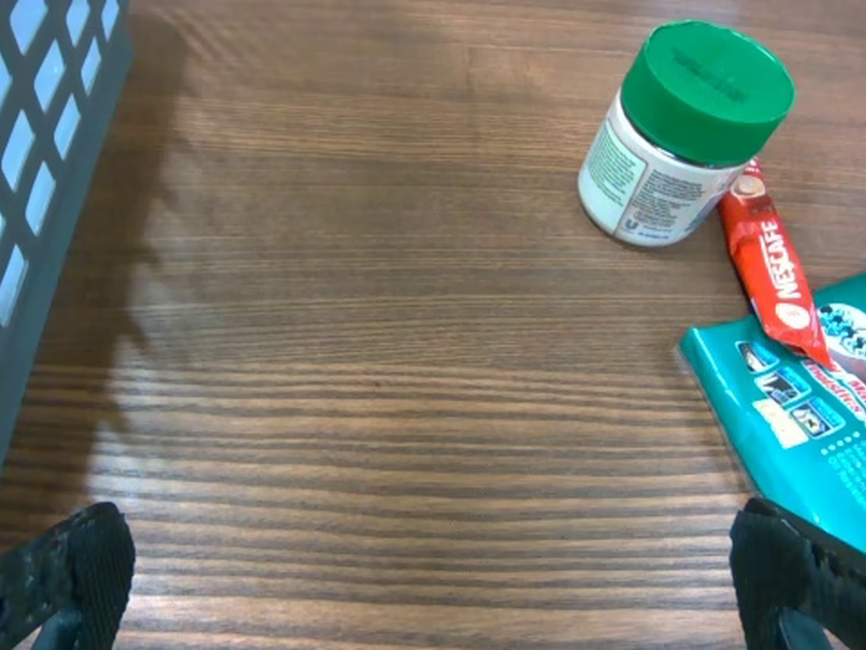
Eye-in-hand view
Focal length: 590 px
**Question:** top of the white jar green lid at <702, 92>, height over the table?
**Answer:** 8.6 centimeters.

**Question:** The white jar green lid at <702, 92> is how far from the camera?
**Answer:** 23.1 centimeters.

